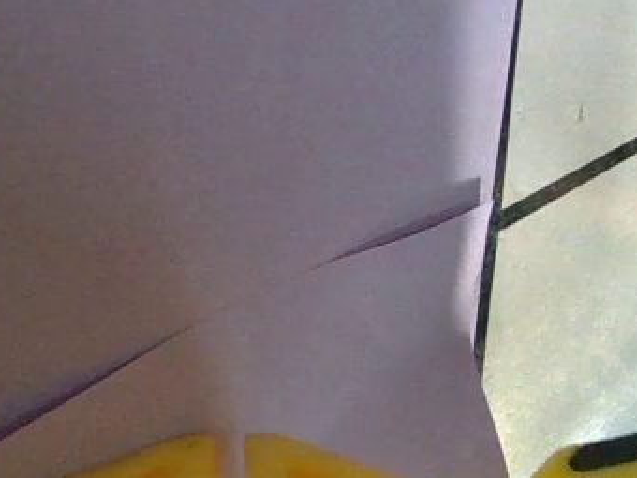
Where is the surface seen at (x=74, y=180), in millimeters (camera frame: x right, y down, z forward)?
(-23, -5, 67)

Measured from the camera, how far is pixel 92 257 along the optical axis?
0.071 metres

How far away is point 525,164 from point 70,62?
86 millimetres

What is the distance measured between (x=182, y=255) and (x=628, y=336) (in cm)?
14.7

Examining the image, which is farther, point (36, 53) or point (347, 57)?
point (347, 57)

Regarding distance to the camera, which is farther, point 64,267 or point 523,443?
point 523,443

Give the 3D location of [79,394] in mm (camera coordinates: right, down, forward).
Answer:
(-25, 16, 76)

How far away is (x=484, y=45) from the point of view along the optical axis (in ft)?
0.354

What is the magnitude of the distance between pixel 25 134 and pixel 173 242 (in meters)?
0.022

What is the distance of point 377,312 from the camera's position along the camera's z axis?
0.110m

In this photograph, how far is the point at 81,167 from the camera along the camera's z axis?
67 mm

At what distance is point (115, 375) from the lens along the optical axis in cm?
7.8

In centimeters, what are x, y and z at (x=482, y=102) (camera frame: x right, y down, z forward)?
(2.4, -2.0, 11.2)

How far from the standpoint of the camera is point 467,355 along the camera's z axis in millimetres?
134

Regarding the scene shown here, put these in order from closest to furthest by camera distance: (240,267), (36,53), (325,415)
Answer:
1. (36,53)
2. (240,267)
3. (325,415)

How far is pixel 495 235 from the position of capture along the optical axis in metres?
0.128

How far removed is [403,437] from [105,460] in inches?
2.41

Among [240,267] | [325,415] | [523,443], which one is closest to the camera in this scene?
[240,267]

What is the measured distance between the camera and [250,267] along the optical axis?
0.290 feet

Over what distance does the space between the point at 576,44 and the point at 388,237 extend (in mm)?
49

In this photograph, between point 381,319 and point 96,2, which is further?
point 381,319

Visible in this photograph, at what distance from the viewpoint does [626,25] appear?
13.8 centimetres
